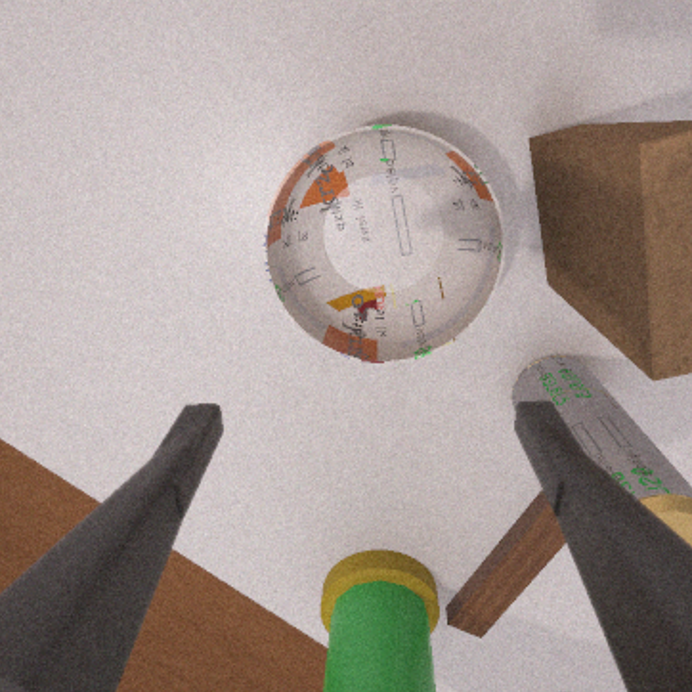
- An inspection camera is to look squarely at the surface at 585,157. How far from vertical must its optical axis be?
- 90°
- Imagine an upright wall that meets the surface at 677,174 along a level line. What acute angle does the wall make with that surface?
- 90°
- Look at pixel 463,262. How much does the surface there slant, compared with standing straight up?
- 40°
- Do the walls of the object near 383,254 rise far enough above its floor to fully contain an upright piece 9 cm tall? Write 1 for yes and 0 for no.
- 0
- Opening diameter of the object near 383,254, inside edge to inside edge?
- 12 cm
